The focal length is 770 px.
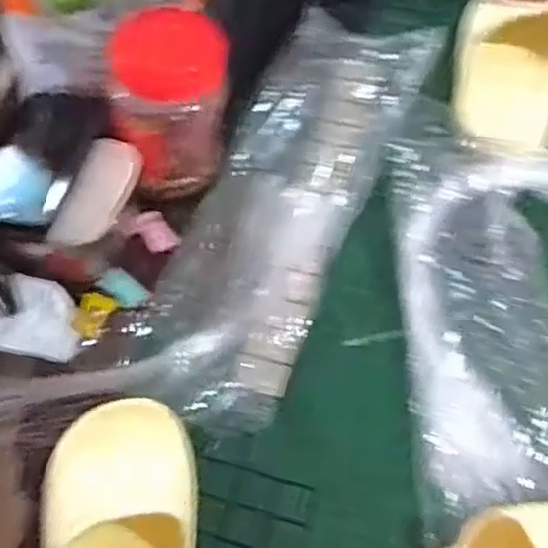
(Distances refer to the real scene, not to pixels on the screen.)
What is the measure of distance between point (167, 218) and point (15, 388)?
210 mm

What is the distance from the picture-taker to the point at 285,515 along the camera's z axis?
1.753 ft

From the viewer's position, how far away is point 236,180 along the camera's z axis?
68.1 centimetres

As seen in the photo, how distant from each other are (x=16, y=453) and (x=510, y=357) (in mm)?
374

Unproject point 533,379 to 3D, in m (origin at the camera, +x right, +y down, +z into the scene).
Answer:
(0.187, 0.080, 0.592)

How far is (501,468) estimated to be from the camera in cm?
55.2

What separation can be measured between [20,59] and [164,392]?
0.989 ft

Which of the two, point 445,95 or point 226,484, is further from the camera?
point 445,95

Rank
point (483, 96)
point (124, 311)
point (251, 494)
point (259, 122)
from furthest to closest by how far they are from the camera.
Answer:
point (483, 96) → point (259, 122) → point (124, 311) → point (251, 494)

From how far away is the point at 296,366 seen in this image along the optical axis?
0.605m

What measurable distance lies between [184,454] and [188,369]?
0.078 metres

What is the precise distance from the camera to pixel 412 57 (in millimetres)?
781

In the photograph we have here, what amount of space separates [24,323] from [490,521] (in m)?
0.379

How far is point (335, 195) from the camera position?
0.686m

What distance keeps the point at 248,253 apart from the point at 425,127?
21.1cm

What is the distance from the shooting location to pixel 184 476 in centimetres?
52.6

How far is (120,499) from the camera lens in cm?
50.7

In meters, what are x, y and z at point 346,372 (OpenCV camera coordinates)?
(0.055, 0.078, 0.605)

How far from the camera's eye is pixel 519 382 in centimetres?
58.9

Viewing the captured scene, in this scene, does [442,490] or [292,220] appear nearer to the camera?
[442,490]

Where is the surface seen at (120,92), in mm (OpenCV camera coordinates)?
(-128, -147, 646)

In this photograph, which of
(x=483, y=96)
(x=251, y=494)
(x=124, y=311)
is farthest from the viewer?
(x=483, y=96)

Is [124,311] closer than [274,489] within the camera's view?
No
